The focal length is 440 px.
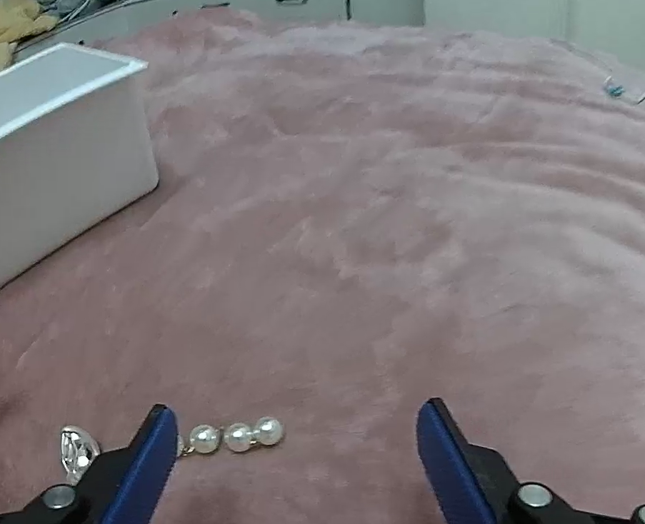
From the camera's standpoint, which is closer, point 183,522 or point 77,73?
point 183,522

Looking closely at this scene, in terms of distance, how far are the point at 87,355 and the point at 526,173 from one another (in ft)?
0.983

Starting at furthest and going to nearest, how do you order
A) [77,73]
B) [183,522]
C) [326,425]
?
[77,73]
[326,425]
[183,522]

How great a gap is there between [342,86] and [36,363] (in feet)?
1.192

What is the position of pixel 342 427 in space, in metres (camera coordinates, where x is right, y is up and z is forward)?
(0.008, -0.065, 0.166)

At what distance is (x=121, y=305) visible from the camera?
0.220 metres

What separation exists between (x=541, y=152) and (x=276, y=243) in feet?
0.706

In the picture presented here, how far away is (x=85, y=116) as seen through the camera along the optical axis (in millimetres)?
229

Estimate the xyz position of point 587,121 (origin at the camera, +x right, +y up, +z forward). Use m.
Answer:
(0.237, 0.129, 0.328)

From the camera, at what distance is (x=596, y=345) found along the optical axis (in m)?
0.175

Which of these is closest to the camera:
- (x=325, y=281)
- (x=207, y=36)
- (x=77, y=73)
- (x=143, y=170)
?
(x=325, y=281)

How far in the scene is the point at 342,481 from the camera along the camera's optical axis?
0.488 ft

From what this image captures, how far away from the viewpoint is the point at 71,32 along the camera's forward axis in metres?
1.475

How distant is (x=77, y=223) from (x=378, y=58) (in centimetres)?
37.0

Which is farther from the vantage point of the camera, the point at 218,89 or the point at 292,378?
the point at 218,89

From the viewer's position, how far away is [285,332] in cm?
20.1

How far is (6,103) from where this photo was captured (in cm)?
29.8

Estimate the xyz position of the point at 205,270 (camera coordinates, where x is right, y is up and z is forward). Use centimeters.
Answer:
(-6.4, -0.4, 23.5)

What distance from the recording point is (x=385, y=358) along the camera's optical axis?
0.614 feet

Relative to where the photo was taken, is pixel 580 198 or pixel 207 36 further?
pixel 207 36

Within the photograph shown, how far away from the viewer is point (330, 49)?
1.687 ft

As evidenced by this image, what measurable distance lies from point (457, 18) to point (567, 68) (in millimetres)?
710

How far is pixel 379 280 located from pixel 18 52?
1.785 metres
